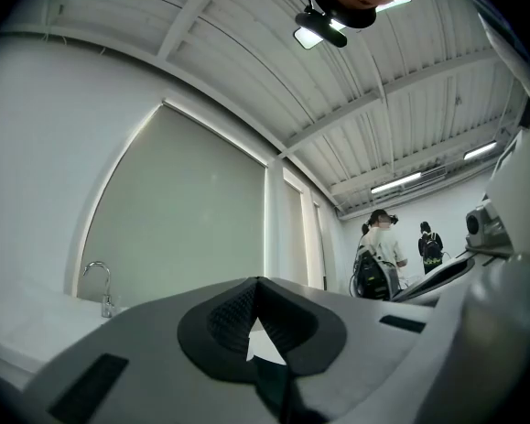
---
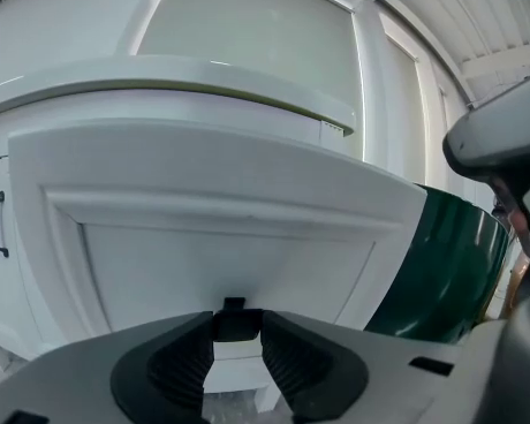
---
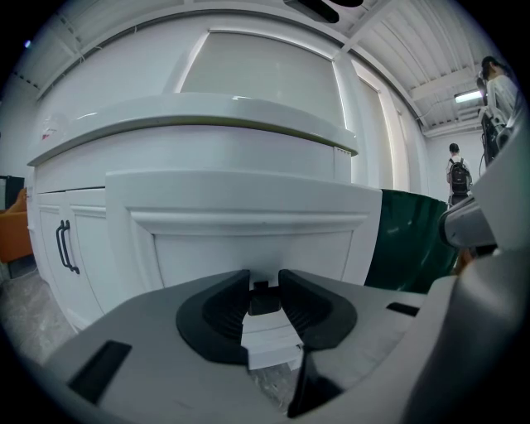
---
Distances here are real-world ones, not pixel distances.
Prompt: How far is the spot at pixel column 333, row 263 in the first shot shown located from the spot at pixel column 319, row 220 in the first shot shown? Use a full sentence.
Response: The spot at pixel column 333, row 263 in the first shot shown and the spot at pixel column 319, row 220 in the first shot shown are 0.99 metres apart.

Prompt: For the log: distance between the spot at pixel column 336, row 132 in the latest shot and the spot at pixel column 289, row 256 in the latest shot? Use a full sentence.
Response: A string stretched from the spot at pixel column 336, row 132 in the latest shot to the spot at pixel column 289, row 256 in the latest shot would measure 0.25 metres.

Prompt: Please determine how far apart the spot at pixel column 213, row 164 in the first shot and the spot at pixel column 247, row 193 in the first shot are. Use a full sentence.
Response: The actual distance between the spot at pixel column 213, row 164 in the first shot and the spot at pixel column 247, row 193 in the first shot is close to 0.49 metres.

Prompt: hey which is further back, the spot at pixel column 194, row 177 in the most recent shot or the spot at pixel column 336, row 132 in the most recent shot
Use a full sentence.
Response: Between the spot at pixel column 194, row 177 in the most recent shot and the spot at pixel column 336, row 132 in the most recent shot, the one lying at greater depth is the spot at pixel column 336, row 132 in the most recent shot.

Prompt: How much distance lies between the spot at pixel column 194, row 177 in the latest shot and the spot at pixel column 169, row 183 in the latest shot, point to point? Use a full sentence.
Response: Measured point to point, the spot at pixel column 194, row 177 in the latest shot and the spot at pixel column 169, row 183 in the latest shot are 0.02 metres apart.

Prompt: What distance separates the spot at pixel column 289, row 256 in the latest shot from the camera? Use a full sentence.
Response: Seen from the camera, the spot at pixel column 289, row 256 in the latest shot lies at a depth of 0.11 metres.

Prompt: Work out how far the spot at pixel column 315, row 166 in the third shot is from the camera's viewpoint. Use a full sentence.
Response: In camera coordinates, the spot at pixel column 315, row 166 in the third shot has a depth of 0.20 metres.

